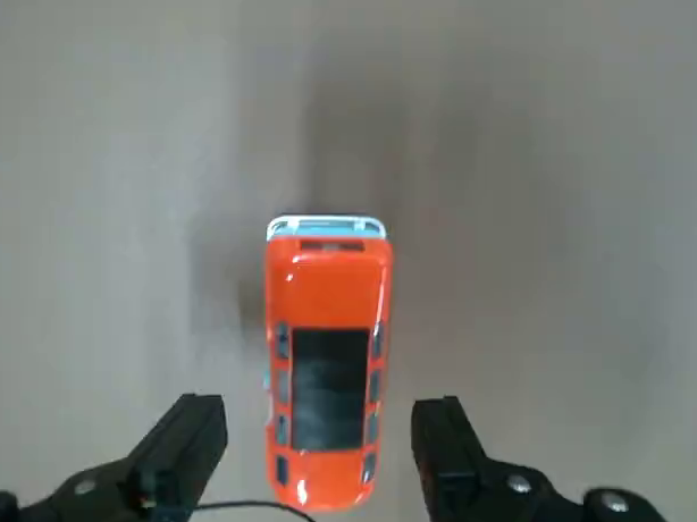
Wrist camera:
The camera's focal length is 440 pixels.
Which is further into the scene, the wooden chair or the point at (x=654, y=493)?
No wooden chair visible
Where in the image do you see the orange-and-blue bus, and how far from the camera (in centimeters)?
(x=327, y=359), 15.6 cm
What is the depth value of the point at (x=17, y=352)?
19.9 cm
